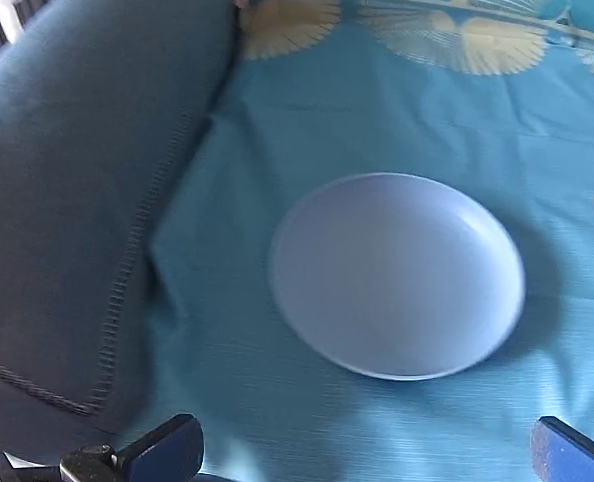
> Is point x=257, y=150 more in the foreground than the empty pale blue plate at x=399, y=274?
no
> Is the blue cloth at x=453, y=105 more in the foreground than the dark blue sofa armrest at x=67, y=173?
no
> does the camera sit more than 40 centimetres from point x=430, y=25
yes
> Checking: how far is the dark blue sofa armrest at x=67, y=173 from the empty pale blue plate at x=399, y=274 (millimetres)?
263 millimetres
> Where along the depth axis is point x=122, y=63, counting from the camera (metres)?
0.404 metres
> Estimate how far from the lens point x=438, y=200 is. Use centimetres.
43.0 centimetres
